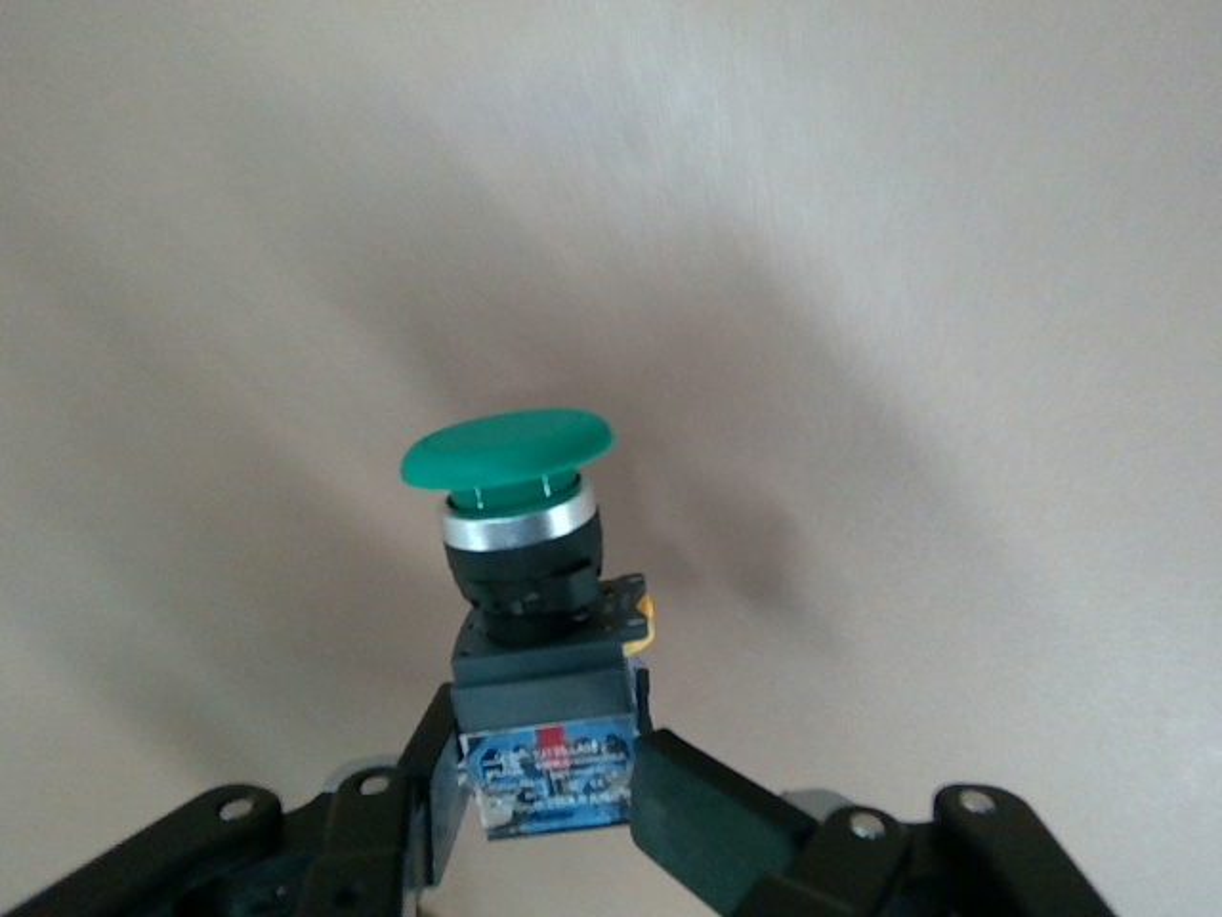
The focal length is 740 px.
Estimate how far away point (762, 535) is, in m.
0.22
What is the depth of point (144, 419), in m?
0.22
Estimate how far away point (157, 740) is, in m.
0.26
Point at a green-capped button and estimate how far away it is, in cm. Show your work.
Location: (503, 463)
Endpoints: (404, 478), (606, 449)
Span in the image = √((606 - 404)² + (478 - 449)²) = 204 px
True span ≈ 3.8 cm
Distance from the camera = focal length · true span / span in the image = 740 · 3.8 / 204 = 13.8 cm
